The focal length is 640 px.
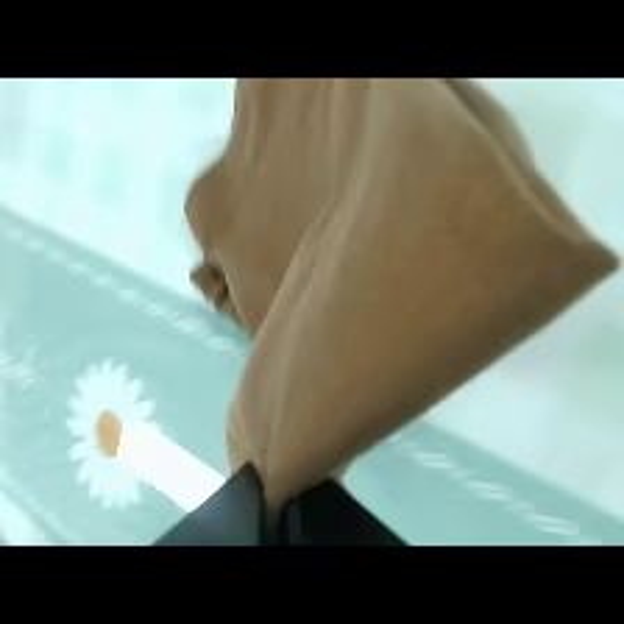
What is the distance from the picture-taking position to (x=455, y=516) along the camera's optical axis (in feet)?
1.12

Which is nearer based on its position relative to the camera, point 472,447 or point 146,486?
point 472,447

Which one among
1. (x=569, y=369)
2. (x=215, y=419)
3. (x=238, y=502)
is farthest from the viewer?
(x=215, y=419)

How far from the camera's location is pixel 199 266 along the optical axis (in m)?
0.43

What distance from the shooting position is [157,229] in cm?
46.8

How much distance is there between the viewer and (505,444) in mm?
316

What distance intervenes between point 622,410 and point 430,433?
0.10m

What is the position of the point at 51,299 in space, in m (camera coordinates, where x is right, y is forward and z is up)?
(-0.201, 0.585, 0.043)

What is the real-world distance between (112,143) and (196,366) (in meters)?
0.18

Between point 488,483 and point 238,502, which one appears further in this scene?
point 488,483

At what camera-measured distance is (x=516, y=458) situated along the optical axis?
31.3 centimetres

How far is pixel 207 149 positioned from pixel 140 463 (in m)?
0.26

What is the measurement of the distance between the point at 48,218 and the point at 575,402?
0.46 meters

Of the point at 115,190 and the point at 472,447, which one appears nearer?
the point at 472,447

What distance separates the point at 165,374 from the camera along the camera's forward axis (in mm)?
488

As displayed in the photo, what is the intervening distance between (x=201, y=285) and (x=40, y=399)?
0.28 meters

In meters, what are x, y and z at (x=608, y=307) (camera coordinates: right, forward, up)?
(0.145, 0.275, 0.017)

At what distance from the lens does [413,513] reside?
0.36 m

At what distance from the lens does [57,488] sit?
0.62 meters

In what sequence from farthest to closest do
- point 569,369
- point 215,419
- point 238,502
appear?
1. point 215,419
2. point 569,369
3. point 238,502

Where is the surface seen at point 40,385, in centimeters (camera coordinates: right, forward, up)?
(-22.3, 61.7, -3.8)

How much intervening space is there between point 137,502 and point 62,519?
127 mm

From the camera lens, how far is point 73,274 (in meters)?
0.55
